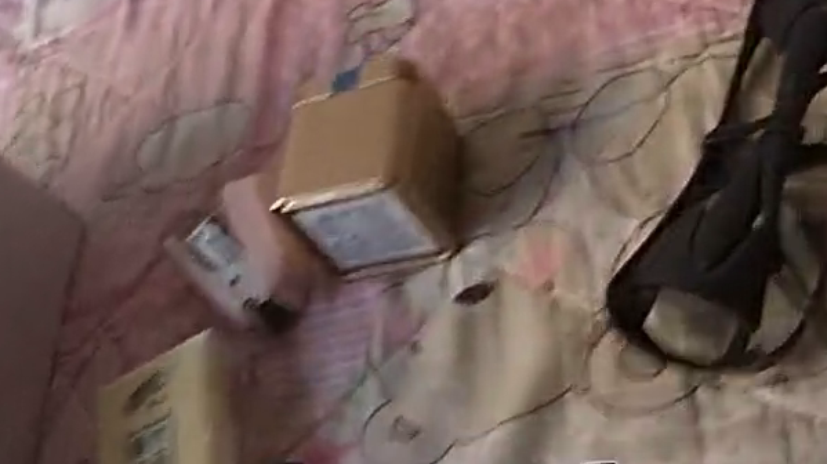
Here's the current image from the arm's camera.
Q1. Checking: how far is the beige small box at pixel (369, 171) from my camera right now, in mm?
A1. 255

